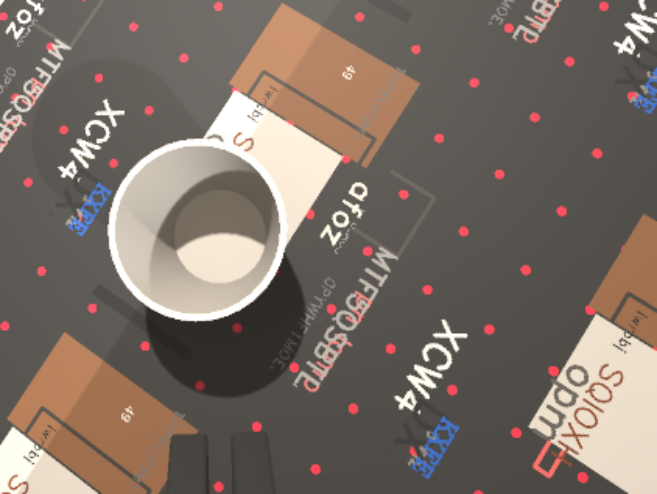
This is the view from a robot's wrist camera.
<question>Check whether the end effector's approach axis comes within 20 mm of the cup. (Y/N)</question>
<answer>N</answer>
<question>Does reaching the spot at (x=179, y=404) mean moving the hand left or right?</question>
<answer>left</answer>
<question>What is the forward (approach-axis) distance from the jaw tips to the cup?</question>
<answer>approx. 261 mm</answer>
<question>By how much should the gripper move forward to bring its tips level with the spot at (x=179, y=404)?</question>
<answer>approx. 234 mm</answer>
